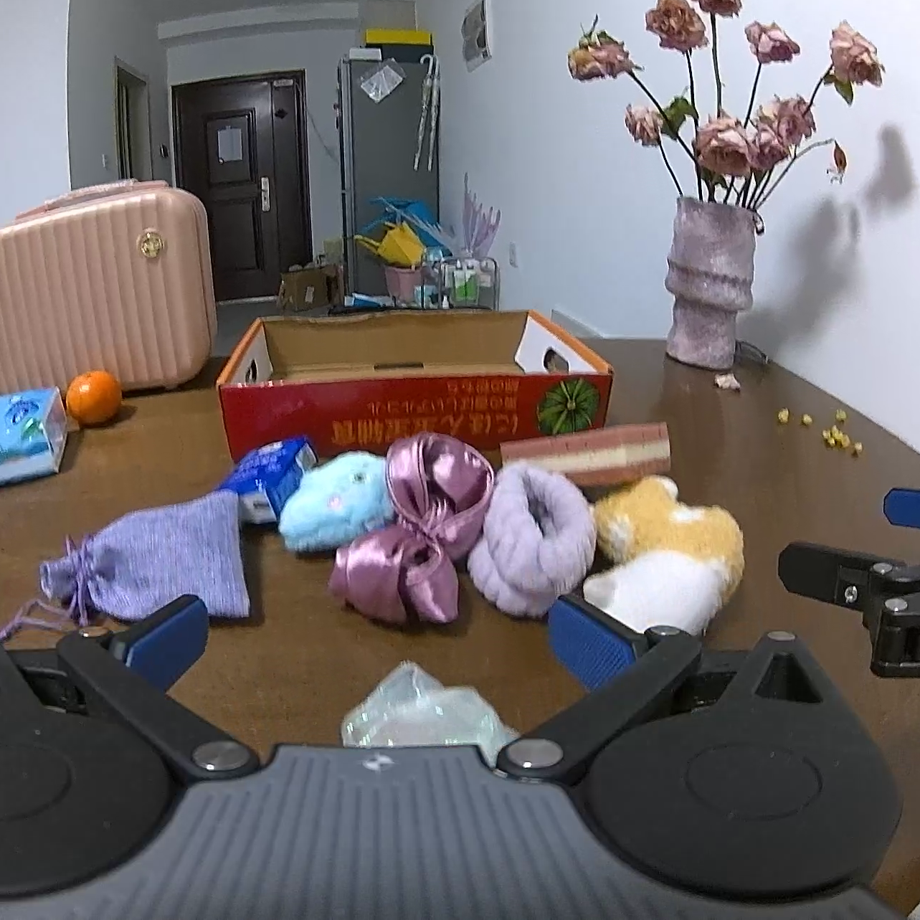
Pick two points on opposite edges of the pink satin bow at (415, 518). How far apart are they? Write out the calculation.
True size ≈ 11.1 cm
Endpoints: (386, 622), (440, 434)
Apparent size = √((440 - 386)² + (622 - 434)²) = 196 px
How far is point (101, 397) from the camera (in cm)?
50.9
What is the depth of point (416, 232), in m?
2.550
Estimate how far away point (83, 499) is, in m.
0.395
